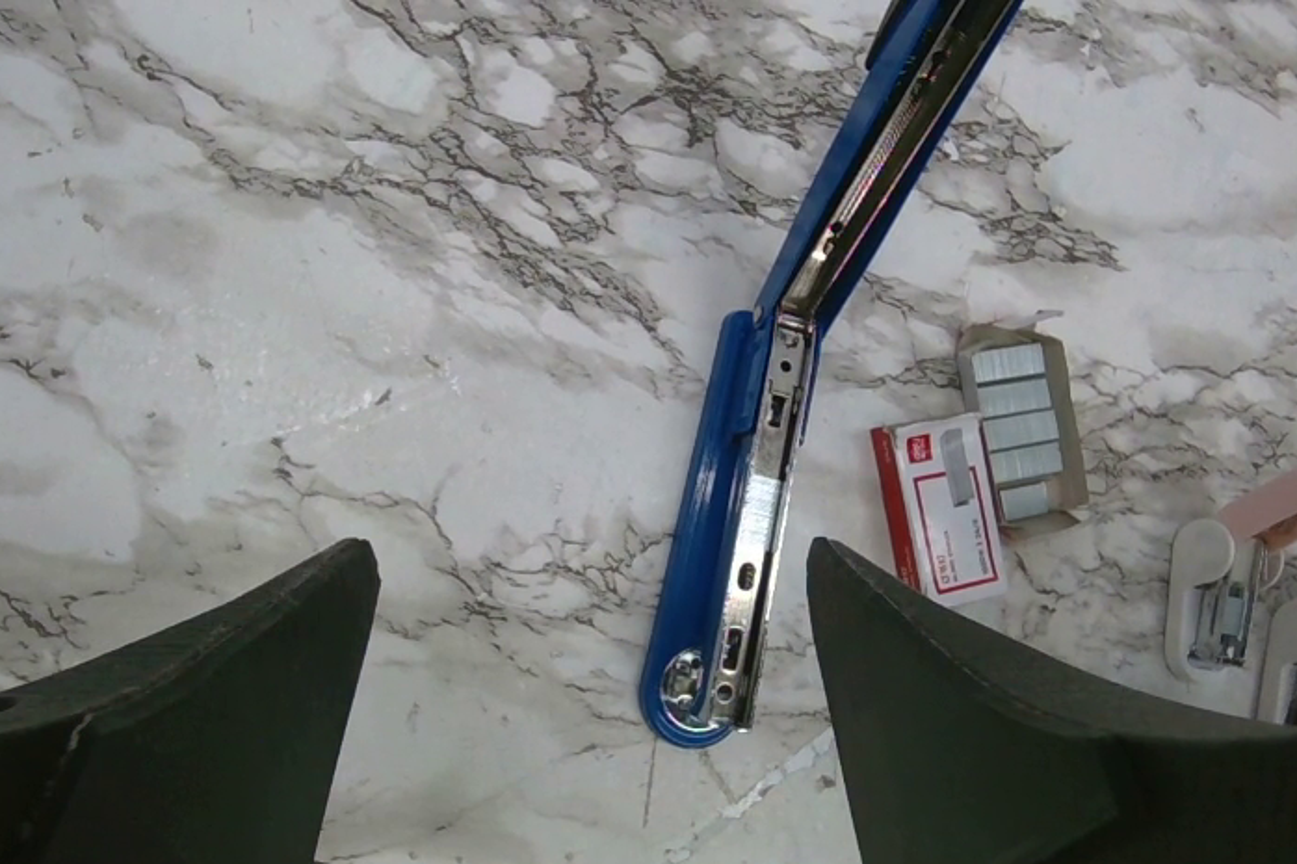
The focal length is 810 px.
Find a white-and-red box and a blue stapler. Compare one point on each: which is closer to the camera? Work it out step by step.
White-and-red box: at (935, 478), depth ≈ 29.2 cm
Blue stapler: at (935, 41), depth ≈ 21.4 cm
Comparison: 21.4 < 29.2
Closer: blue stapler
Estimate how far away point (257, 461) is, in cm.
25.3
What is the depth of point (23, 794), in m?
0.061
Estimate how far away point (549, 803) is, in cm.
26.7
